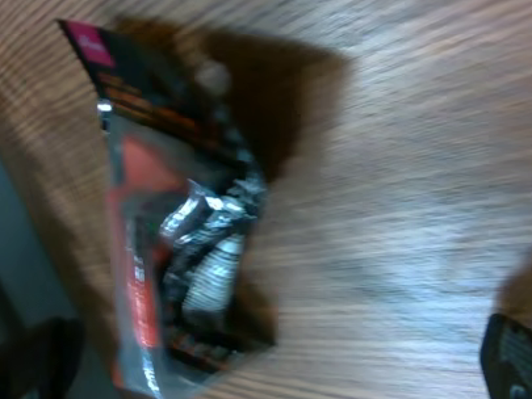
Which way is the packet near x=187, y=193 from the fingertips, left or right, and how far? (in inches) Close to 0.9 in left.
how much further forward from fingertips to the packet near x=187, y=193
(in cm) 3.0 cm along the approach axis.
